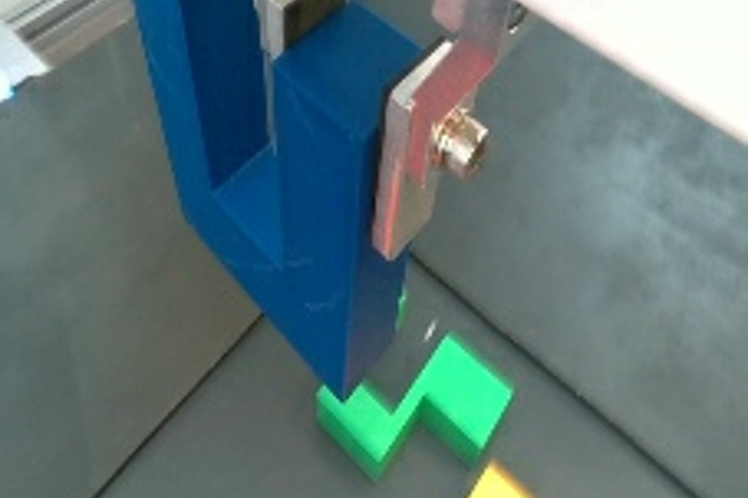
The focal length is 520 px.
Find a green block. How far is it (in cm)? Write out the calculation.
Position in the image: (456, 397)
Opposite edges: (344, 447), (503, 382)
Apparent size = sqrt((503 - 344)**2 + (447 - 382)**2) = 172 px
Real size ~ 12.5 cm
Depth = focal length * real size / apparent size = 520 * 12.5 / 172 = 37.8 cm
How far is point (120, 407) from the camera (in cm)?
38.7
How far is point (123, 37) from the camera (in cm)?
38.3
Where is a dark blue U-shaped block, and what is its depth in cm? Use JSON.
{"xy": [291, 219], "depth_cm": 16.9}
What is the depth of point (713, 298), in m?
0.358
